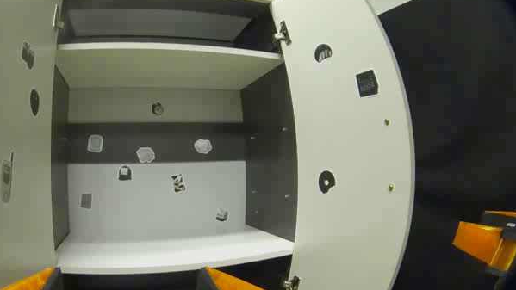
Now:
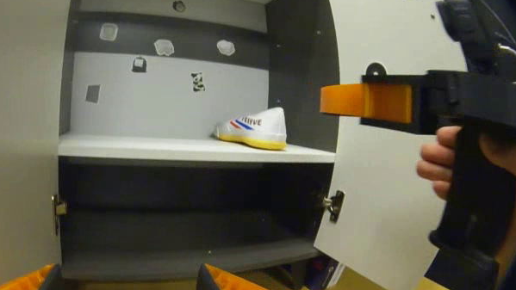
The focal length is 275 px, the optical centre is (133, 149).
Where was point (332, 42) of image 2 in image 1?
[293, 144]
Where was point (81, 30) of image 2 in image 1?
[70, 144]
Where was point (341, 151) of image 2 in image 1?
[301, 243]
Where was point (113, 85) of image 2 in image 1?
[103, 193]
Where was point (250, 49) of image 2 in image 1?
[226, 143]
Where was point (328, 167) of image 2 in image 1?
[288, 258]
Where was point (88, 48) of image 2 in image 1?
[78, 160]
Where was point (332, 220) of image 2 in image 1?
out of view
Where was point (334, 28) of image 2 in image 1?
[297, 127]
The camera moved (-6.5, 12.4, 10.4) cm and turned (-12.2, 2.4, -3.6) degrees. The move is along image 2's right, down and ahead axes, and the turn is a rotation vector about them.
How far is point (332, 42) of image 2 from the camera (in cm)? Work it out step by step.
In image 1: (293, 144)
Lens distortion: too large to triangulate
Depth by eye: about 37.4 cm
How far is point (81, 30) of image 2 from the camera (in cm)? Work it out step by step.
In image 1: (70, 144)
Lens distortion: too large to triangulate
Depth by eye: about 57.2 cm
